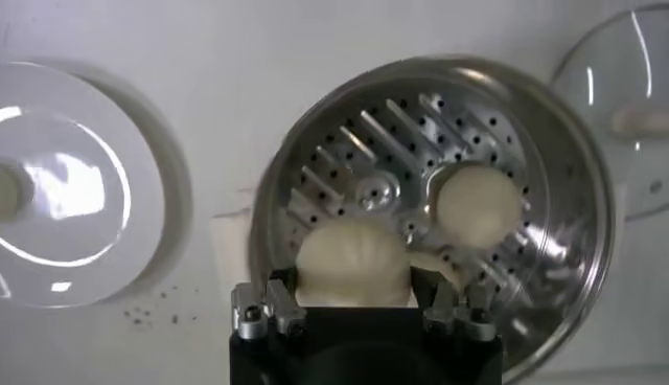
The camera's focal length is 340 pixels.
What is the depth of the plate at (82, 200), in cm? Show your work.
Actual span ≈ 30.4 cm
Edges: (82, 81), (82, 304)
Span in the image = 304 - 81 = 223 px
Depth = focal length × actual span / span in the image = 340 × 30.4 / 223 = 46.3 cm
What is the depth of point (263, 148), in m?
0.46
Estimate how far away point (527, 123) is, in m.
0.31
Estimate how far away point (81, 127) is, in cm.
43.6
